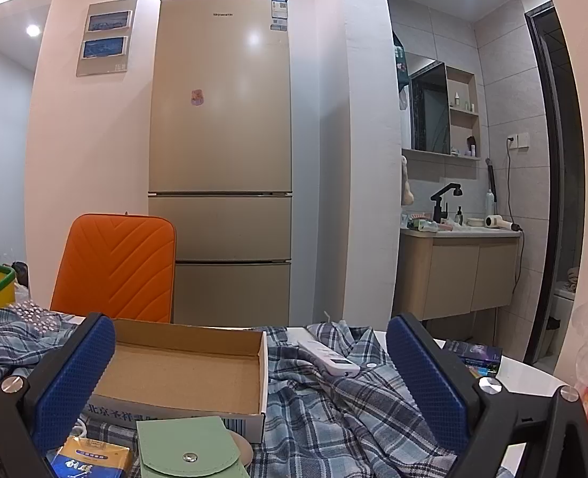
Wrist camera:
Checking the open cardboard box near (182, 372) against the green snap pouch near (192, 457), the one with less depth is the green snap pouch.
Between the blue plaid shirt near (347, 425) and the white remote near (326, 353), the one more in the foreground is the blue plaid shirt.
From where the picture was taken, pixel (25, 48) is about 1.91 metres away.
Looking at pixel (501, 36) and pixel (110, 415), the one further back is pixel (501, 36).
Looking through the camera, pixel (435, 155) is about 1.80 metres away.
Measured from the camera, pixel (44, 191) is 1.42 metres away.
Relative to the camera, pixel (507, 226) sits at a depth of 1.57 metres.
